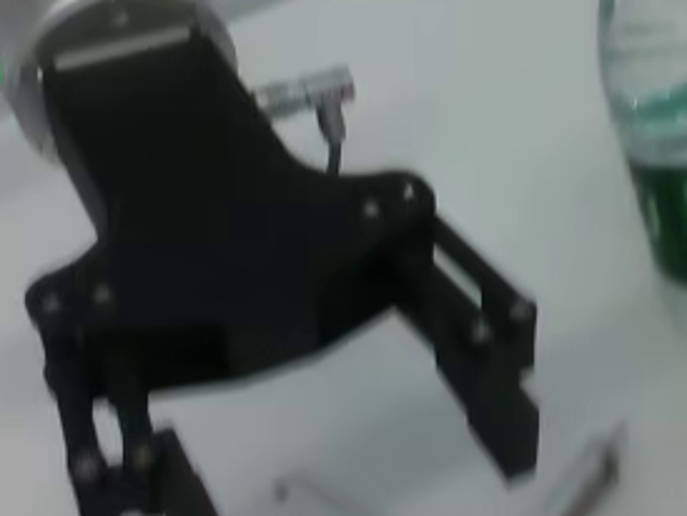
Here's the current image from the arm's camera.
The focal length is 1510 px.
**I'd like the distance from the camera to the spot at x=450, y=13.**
Roughly 79.7 centimetres

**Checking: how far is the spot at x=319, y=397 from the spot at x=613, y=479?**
Roughly 13.0 centimetres

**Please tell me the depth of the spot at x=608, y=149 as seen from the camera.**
Roughly 64.1 centimetres

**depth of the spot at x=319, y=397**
Roughly 56.9 centimetres

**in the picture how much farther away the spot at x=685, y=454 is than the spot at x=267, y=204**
Roughly 14.0 centimetres

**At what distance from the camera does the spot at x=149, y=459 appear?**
Roughly 31.5 centimetres

